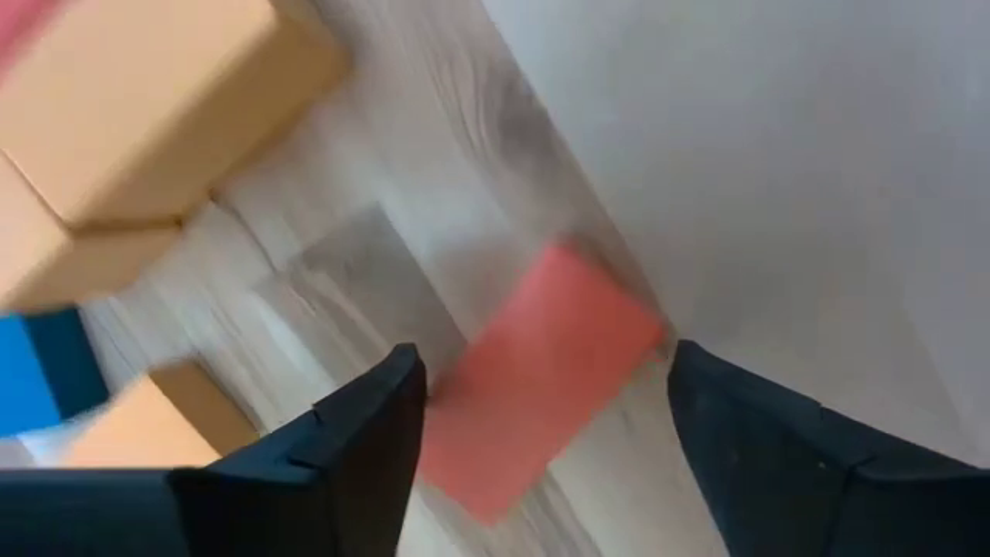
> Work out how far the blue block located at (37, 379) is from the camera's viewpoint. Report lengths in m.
about 0.123 m
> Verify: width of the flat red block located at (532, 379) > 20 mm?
yep
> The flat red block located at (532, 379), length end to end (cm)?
about 6.1 cm
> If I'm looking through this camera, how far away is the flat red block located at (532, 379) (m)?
about 0.108 m
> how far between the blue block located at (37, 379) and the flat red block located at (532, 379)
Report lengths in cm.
about 12.3 cm
